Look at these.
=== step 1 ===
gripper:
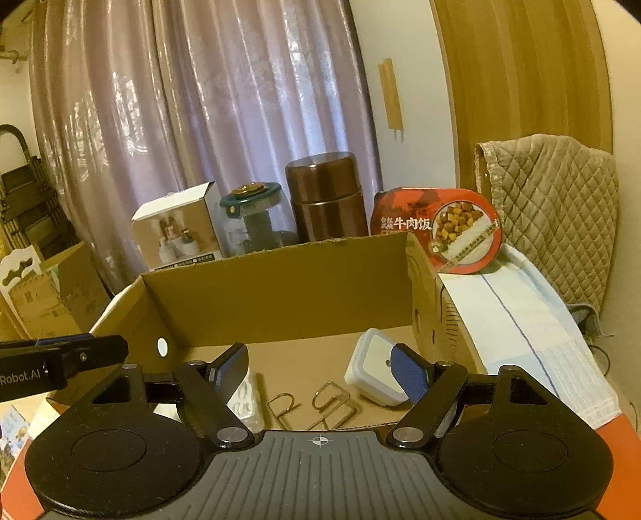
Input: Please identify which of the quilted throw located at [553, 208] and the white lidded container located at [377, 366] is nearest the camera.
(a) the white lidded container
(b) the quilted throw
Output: (a) the white lidded container
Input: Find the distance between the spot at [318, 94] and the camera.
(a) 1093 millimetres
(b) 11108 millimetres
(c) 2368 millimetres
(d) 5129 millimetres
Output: (a) 1093 millimetres
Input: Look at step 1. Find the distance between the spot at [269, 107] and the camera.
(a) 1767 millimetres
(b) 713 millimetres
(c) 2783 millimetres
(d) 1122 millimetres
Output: (d) 1122 millimetres
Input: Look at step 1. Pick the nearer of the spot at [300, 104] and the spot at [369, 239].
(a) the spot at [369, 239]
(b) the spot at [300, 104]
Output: (a) the spot at [369, 239]
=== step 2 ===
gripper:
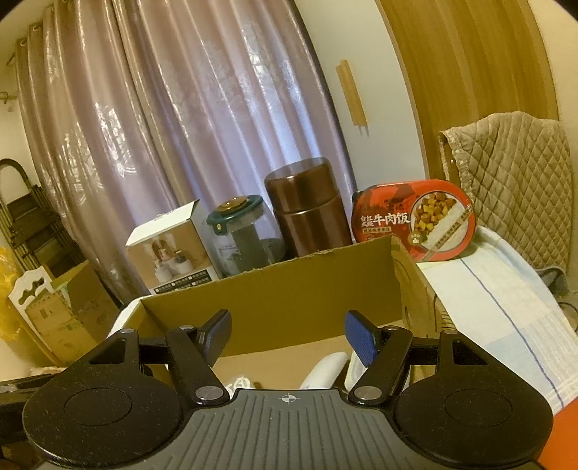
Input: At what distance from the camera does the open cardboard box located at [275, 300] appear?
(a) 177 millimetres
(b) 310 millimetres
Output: (b) 310 millimetres
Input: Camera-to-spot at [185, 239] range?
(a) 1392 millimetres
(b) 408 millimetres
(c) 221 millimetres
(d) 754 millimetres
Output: (b) 408 millimetres
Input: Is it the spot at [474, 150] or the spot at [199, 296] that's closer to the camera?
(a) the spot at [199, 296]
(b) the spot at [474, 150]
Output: (a) the spot at [199, 296]
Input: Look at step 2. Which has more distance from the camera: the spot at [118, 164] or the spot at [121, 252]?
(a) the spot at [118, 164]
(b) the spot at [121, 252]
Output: (b) the spot at [121, 252]
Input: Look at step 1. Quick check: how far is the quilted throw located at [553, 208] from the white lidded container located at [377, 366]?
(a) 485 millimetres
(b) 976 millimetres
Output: (a) 485 millimetres
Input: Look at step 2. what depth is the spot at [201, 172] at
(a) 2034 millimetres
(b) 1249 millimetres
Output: (b) 1249 millimetres
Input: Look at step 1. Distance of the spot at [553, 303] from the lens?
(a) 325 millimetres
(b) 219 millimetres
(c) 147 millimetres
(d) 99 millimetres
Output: (a) 325 millimetres
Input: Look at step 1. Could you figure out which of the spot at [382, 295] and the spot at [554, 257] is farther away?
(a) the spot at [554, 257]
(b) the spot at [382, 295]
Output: (a) the spot at [554, 257]
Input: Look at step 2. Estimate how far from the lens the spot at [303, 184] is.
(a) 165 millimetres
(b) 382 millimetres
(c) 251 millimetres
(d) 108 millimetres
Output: (b) 382 millimetres
